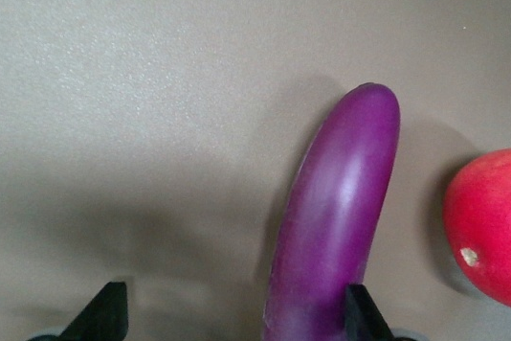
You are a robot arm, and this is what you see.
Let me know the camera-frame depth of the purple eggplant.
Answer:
about 14 cm
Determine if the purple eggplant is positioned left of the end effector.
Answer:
no
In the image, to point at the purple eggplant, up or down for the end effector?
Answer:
up
